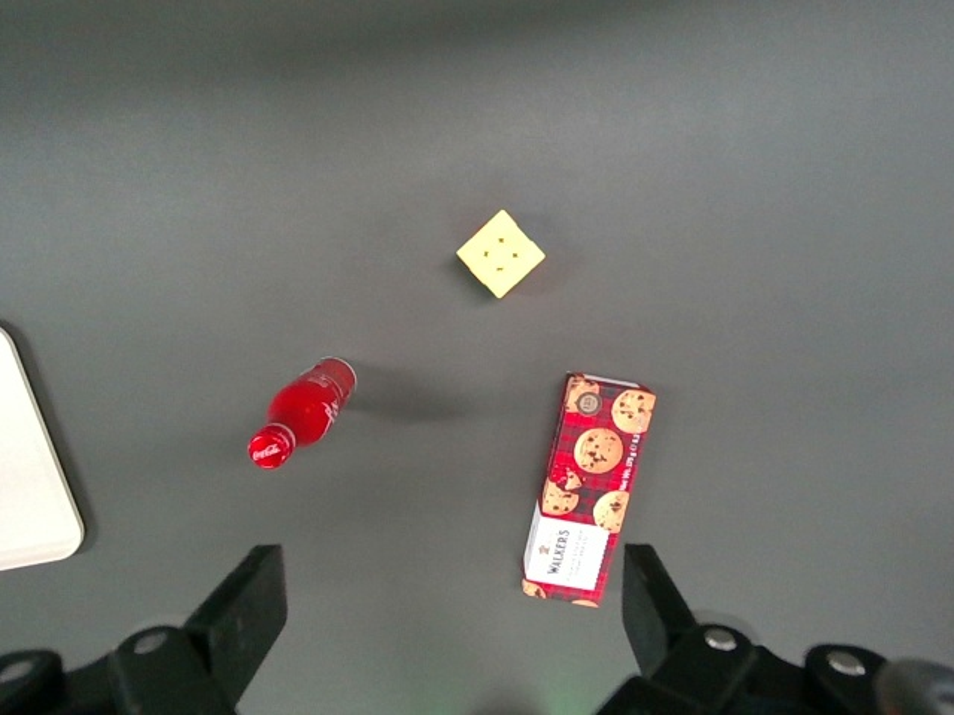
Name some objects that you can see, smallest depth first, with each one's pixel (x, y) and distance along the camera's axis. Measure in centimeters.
red bottle: [306, 408], 45.8 cm
yellow sponge: [500, 253], 50.5 cm
red cookie box: [602, 423], 55.8 cm
white plastic tray: [40, 522], 61.0 cm

